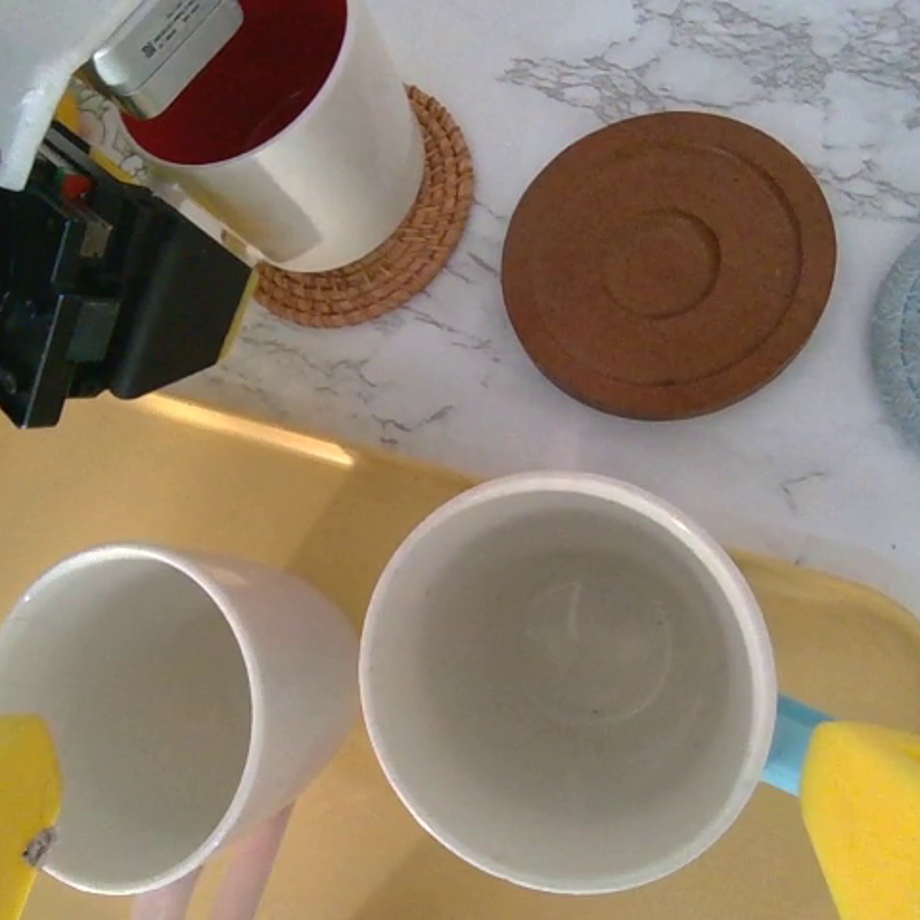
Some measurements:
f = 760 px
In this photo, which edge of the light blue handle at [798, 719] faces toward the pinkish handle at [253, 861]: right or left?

Left.

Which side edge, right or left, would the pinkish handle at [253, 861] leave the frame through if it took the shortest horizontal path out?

Left.

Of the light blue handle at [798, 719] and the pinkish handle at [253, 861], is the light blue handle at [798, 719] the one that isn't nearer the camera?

No.

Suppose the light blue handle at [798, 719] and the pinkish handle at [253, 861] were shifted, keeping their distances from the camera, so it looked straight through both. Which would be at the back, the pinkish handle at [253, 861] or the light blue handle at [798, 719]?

The pinkish handle.

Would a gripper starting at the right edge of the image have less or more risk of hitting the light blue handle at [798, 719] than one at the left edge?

More.

